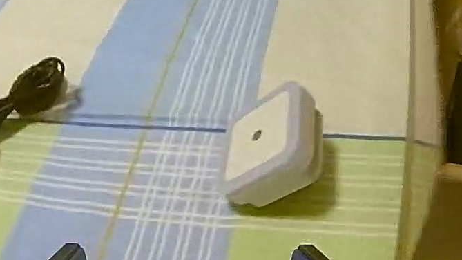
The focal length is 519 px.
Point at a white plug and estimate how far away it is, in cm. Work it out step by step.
Position in the image: (268, 144)
Opposite edges: (270, 203), (274, 91)
Size in the image = √((274 − 270)² + (203 − 91)²) = 112 px
True size ≈ 6.7 cm
Depth = focal length × true size ÷ size in the image = 519 × 6.7 ÷ 112 = 31.0 cm
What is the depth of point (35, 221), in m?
0.329
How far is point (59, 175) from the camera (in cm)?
35.3
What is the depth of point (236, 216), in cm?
30.9
